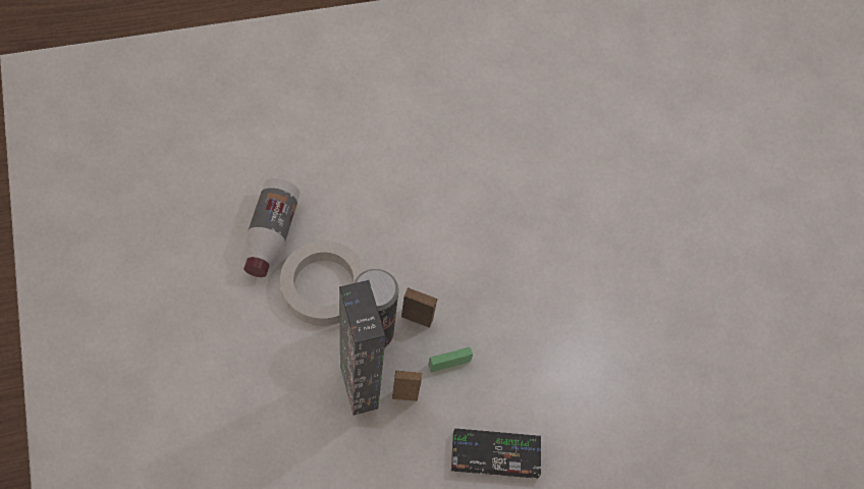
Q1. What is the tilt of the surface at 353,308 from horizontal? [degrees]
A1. 0°

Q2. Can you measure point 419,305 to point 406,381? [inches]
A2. 4.1 in

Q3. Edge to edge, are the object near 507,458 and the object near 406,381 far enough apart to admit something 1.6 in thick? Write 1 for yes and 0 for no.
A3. 1

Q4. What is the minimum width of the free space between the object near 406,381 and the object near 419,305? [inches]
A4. 3.5 in

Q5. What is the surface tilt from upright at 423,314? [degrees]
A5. 0°

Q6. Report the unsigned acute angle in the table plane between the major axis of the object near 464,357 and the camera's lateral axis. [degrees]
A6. 17°

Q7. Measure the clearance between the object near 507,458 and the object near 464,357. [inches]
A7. 3.2 in

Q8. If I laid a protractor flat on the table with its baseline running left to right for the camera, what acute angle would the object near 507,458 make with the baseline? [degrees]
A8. 4°

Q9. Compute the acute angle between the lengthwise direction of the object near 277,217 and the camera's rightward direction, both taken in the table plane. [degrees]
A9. 79°

